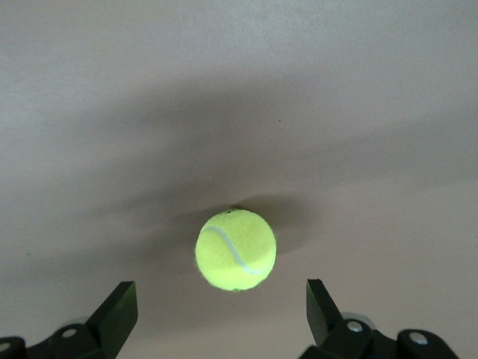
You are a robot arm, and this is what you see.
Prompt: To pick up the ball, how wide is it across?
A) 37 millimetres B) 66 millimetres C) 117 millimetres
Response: B) 66 millimetres

